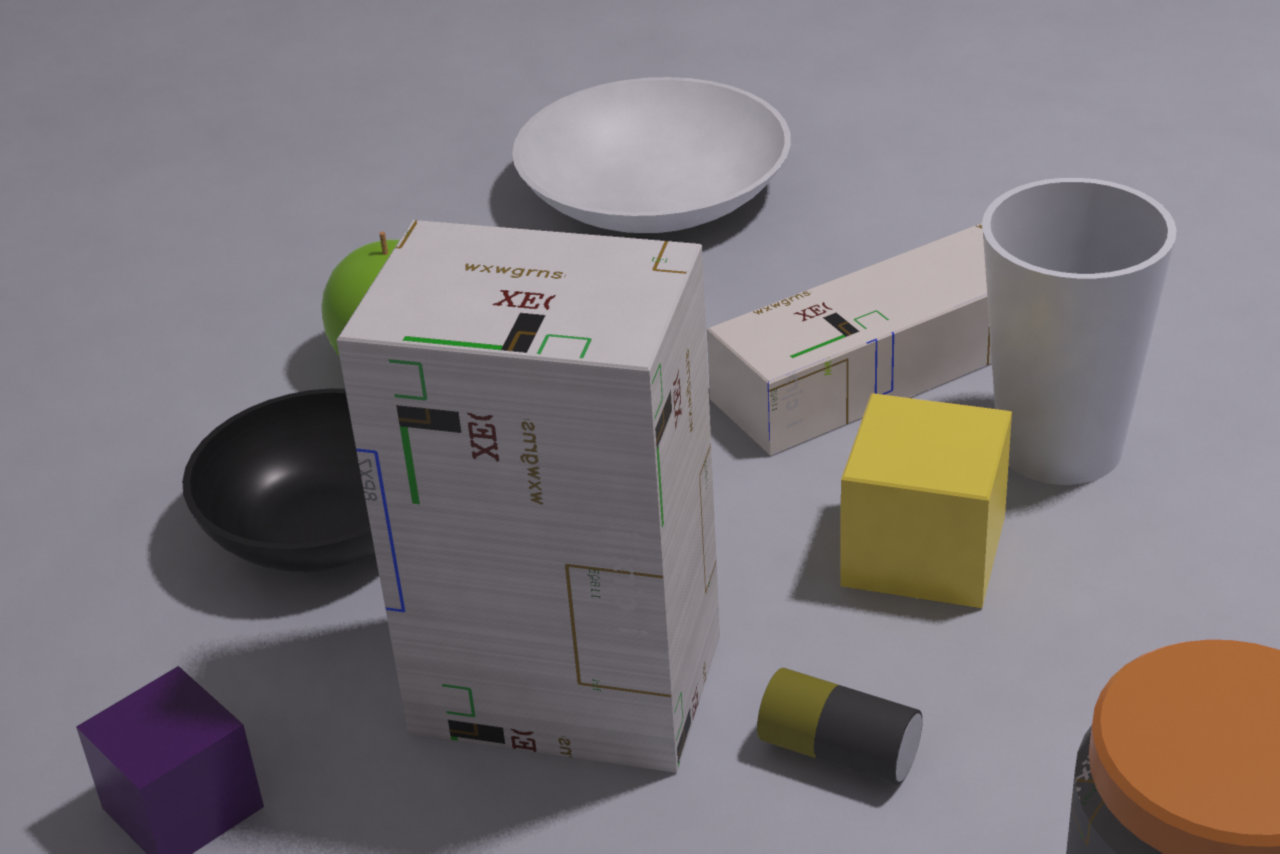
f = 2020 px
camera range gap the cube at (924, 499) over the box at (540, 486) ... 97 mm
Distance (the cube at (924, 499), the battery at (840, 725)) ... 95 mm
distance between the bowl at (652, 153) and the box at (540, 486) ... 425 mm
